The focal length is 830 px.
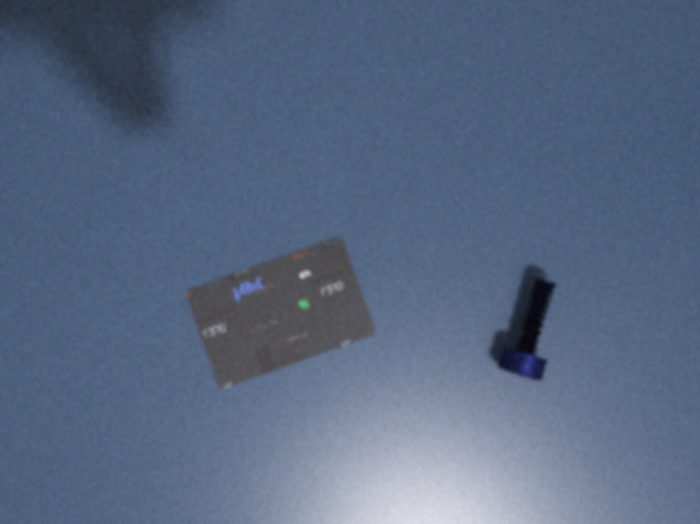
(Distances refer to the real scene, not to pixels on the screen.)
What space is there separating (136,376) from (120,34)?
178 mm

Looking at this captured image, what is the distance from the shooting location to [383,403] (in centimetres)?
43.2

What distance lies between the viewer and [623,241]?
44.2 centimetres

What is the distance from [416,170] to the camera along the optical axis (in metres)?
0.435

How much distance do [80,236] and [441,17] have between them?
0.721 ft

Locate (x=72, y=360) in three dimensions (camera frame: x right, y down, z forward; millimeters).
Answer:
(-143, 50, 422)

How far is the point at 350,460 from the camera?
1.414 ft

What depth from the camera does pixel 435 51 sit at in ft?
1.432

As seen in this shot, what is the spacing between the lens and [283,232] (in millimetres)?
430

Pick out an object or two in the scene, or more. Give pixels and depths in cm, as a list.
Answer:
- bolt [529,337]: 42.1 cm
- card [281,312]: 42.9 cm

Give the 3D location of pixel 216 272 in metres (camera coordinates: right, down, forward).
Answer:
(-0.069, 0.005, 0.427)

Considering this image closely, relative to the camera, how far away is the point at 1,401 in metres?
0.419

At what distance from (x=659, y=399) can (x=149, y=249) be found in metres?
0.275

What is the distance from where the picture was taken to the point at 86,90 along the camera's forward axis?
0.424 metres

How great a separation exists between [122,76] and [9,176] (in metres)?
0.078
